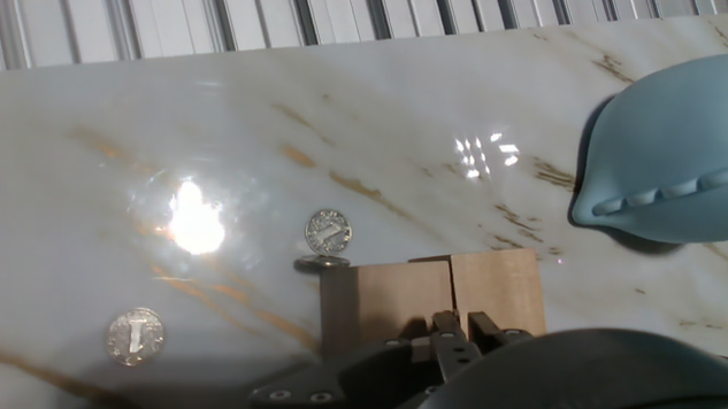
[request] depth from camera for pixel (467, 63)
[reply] 31.8 cm
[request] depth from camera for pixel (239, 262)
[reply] 25.3 cm
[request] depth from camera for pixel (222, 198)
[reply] 25.5 cm
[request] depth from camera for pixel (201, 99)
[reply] 25.8 cm
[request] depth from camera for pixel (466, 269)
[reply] 24.1 cm
